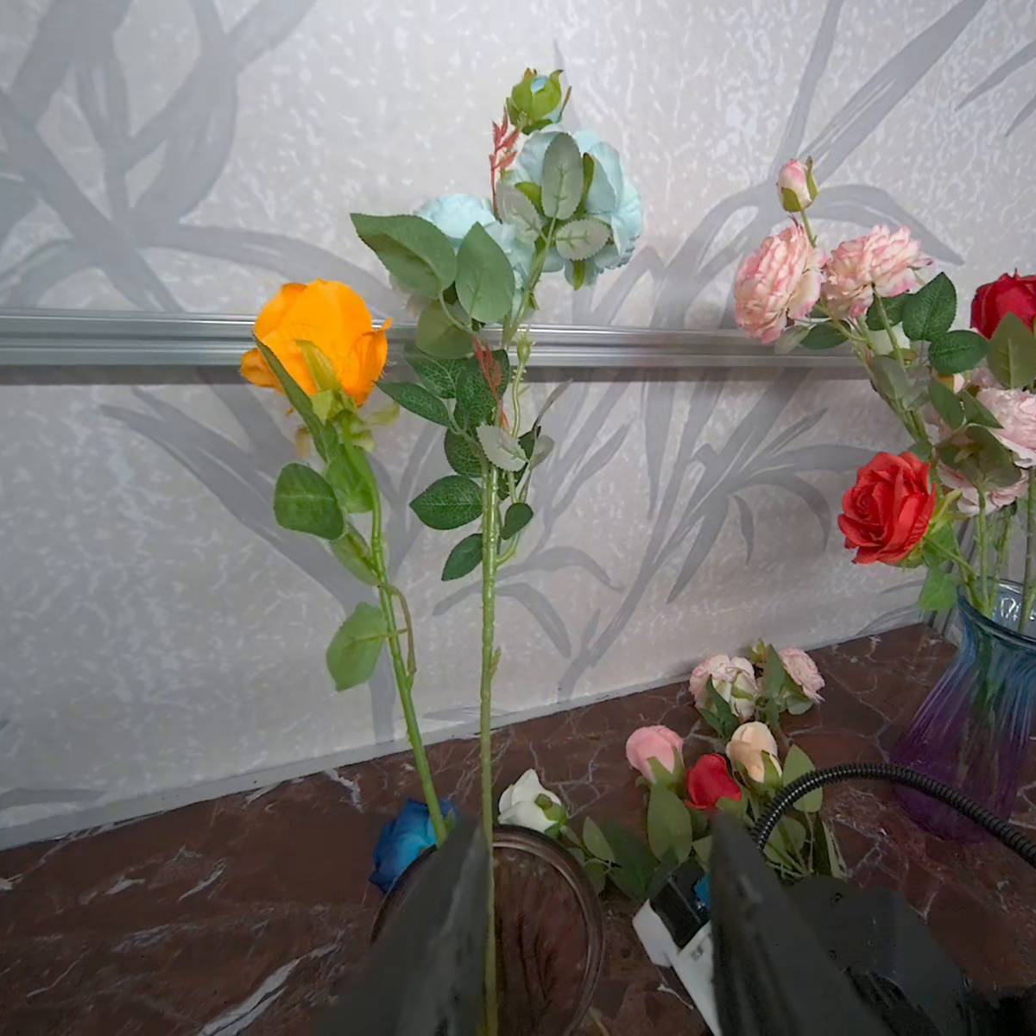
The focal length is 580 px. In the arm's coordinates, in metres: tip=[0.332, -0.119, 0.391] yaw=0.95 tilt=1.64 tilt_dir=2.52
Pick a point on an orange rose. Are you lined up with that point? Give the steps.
Orange rose: at (320, 314)
Going straight down, the gripper lands: below the picture
Offset right in the picture ≈ -0.136 m
Offset up in the picture ≈ 0.235 m
Picture right, in the arm's axes = (cos(yaw), sin(yaw)) = (cos(0.95), sin(0.95)) = (0.582, 0.813)
Picture up, in the arm's axes = (-sin(yaw), cos(yaw)) = (-0.813, 0.582)
Move = offset right × picture right + offset up × picture up = -0.136 × (0.582, 0.813) + 0.235 × (-0.813, 0.582) = (-0.270, 0.026) m
Goal = tip + move = (0.332, -0.119) + (-0.270, 0.026) = (0.062, -0.093) m
Length of the move = √((-0.270)² + 0.026²) = 0.271 m
Lined up (within 0.02 m)? 0.271 ≥ 0.02, so no
